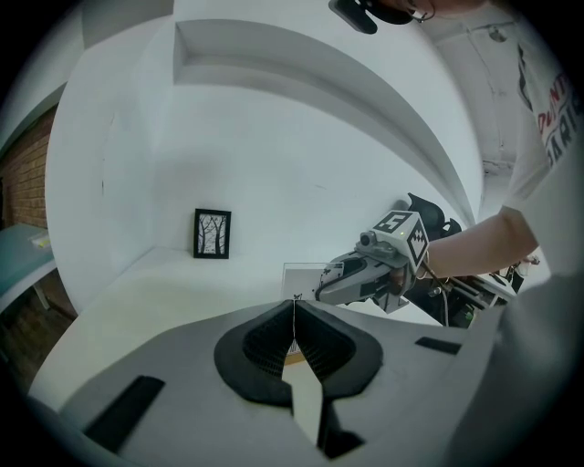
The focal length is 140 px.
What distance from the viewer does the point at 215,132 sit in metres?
0.331

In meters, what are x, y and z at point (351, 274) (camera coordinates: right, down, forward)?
(0.079, 0.054, 0.175)

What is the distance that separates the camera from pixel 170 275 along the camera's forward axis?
0.289 m

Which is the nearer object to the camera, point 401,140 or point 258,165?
point 258,165

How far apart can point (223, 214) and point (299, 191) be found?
0.874ft

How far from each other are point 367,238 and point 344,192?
36.8cm

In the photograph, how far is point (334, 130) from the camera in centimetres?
44.0

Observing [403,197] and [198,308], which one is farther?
[403,197]

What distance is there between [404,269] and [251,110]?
0.559 meters

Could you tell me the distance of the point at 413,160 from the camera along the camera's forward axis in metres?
0.619

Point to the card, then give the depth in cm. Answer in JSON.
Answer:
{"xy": [300, 275], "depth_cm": 16.0}

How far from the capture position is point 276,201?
452mm

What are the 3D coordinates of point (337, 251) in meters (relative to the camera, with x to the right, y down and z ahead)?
(0.195, 0.075, 0.592)

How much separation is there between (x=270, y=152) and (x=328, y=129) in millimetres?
242

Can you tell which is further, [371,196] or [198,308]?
[371,196]

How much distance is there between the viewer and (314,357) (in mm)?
77

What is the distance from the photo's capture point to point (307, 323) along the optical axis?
8.6 centimetres

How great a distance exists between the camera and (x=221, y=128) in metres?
0.331
